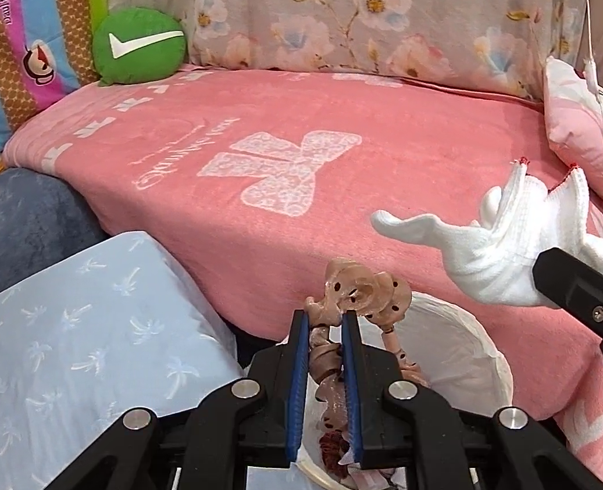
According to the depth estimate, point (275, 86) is 0.865 m from the camera.
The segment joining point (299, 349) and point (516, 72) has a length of 0.966 m.
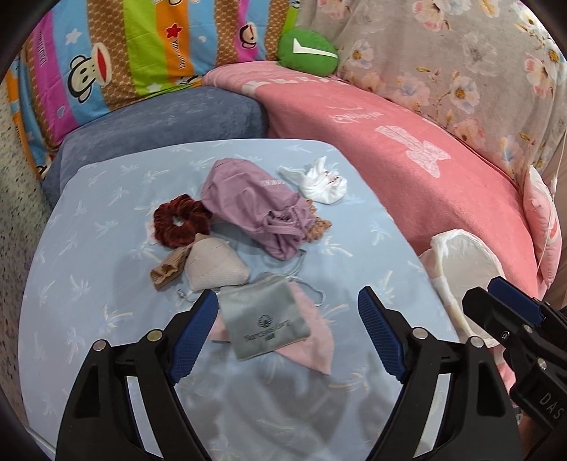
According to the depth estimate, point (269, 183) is 0.258 m from the camera.
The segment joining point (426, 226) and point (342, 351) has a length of 0.388 m.
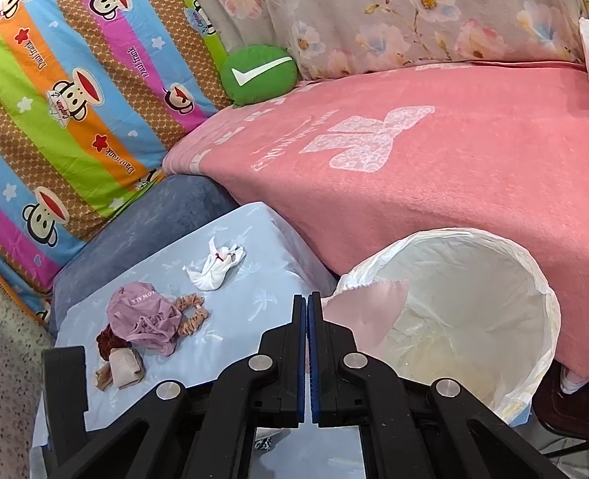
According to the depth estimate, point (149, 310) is 0.384 m from the camera.
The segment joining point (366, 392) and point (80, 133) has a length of 1.191 m.
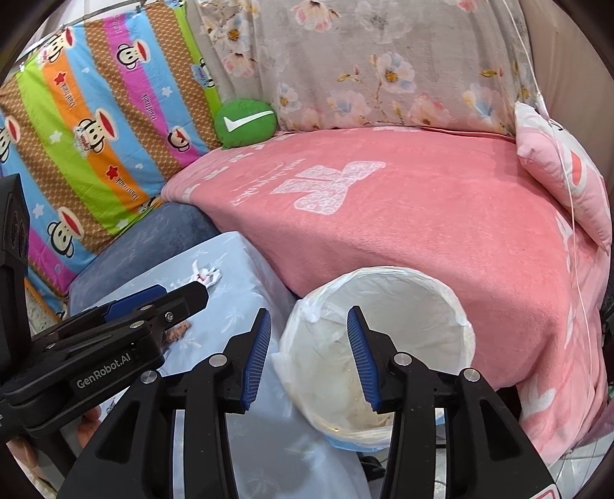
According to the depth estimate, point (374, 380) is 0.073 m from the camera.
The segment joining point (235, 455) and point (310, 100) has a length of 1.242 m.
